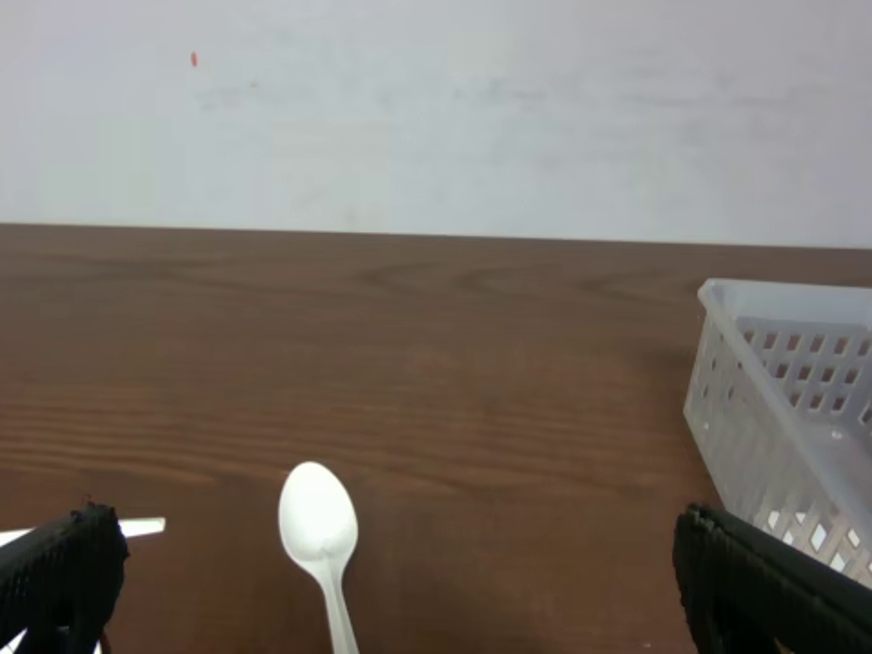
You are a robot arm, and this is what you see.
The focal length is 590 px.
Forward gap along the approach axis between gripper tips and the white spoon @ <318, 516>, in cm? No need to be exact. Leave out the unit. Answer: 15
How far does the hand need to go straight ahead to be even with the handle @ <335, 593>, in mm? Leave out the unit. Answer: 111
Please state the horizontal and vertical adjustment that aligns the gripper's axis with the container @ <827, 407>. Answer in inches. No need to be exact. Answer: right 10, then down 5
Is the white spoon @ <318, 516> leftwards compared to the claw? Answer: yes
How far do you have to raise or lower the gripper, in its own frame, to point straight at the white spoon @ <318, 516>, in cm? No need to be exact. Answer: down 14
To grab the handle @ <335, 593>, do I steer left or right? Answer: left
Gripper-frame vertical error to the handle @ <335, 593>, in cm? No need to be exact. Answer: down 15
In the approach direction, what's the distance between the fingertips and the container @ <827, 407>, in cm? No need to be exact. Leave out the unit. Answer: 23
